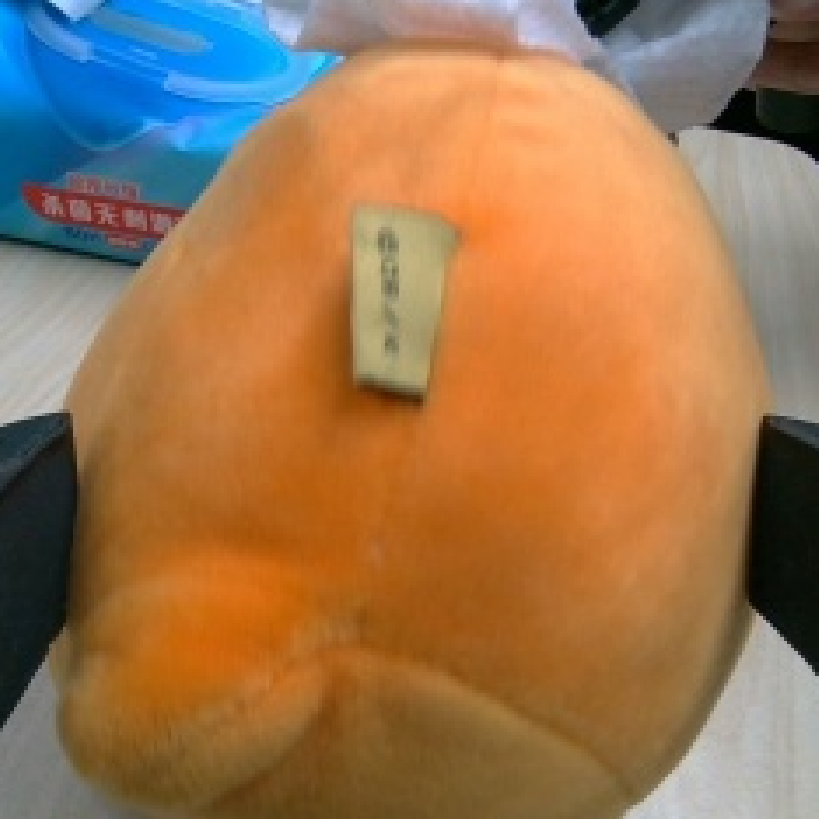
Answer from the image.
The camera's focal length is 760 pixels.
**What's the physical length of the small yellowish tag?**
Somewhere around 1.9 centimeters.

